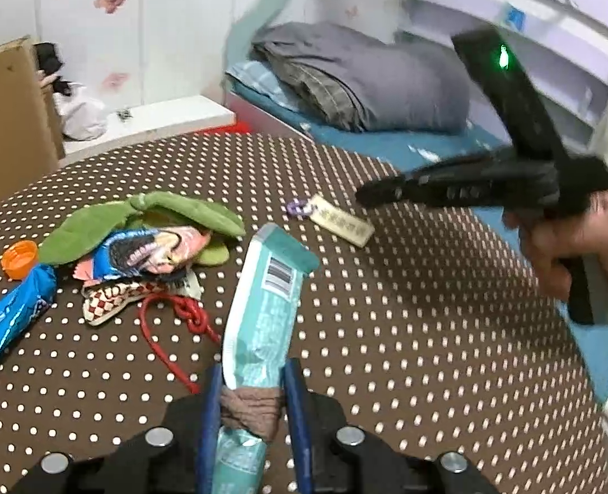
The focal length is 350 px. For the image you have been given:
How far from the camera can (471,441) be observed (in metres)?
0.155

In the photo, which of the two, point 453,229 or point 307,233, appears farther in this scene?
point 453,229

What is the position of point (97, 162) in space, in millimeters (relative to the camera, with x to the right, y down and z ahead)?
(-205, -92, 297)

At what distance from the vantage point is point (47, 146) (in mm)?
567

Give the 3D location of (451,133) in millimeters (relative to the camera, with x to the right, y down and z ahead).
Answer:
(709, -544, 1466)

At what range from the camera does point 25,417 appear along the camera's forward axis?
11.5 cm

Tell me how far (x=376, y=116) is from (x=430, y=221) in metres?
0.965

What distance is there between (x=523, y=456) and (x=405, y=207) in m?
0.233

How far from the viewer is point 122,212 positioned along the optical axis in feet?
0.667

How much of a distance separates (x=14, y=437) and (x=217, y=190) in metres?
0.239

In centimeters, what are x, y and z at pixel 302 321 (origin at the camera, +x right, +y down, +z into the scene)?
(-0.1, 4.3, 19.9)

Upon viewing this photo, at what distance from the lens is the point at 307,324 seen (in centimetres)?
19.7

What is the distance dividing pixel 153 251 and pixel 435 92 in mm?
1434

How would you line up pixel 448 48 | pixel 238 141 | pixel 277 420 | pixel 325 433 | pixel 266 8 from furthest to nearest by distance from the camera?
1. pixel 448 48
2. pixel 266 8
3. pixel 238 141
4. pixel 277 420
5. pixel 325 433

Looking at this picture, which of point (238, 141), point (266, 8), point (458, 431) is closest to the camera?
point (458, 431)

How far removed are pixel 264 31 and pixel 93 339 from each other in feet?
5.151

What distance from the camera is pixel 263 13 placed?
131.0 cm

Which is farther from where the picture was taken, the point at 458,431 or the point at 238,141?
the point at 238,141

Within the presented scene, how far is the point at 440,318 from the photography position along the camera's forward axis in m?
0.220

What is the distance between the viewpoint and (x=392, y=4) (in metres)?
1.669

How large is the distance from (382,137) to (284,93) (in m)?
0.419

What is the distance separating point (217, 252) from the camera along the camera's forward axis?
221mm

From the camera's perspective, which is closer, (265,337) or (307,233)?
(265,337)
